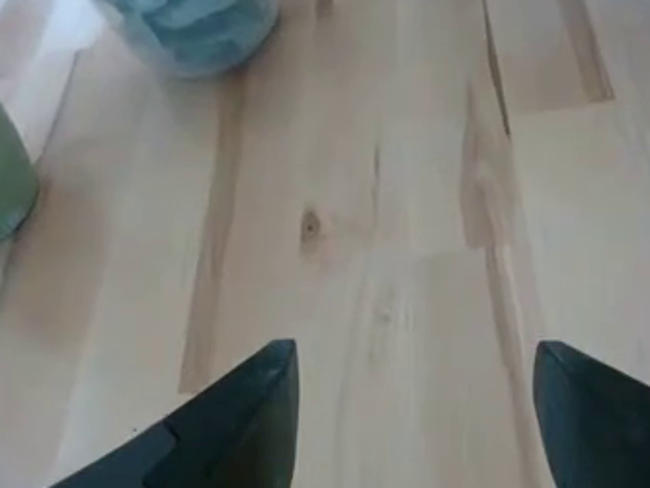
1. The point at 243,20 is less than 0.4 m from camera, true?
Yes.
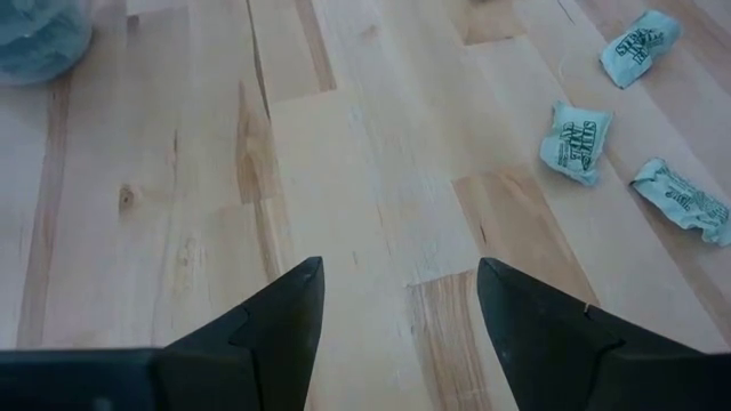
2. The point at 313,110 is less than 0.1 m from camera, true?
No.
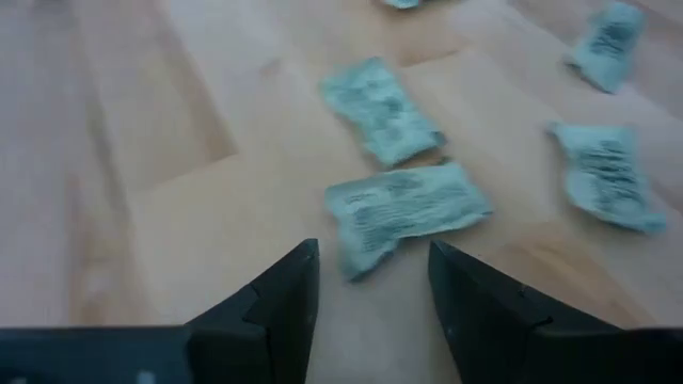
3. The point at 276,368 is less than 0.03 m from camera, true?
No.
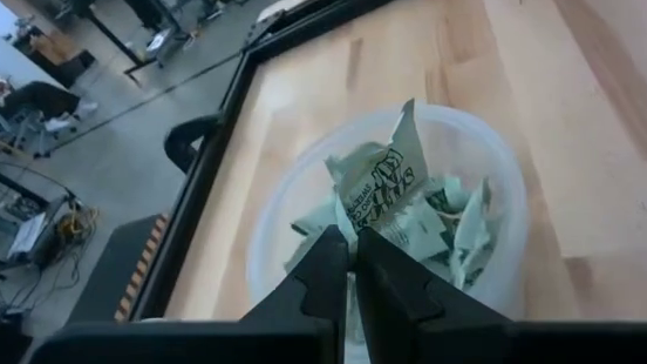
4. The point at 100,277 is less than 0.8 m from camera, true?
No.
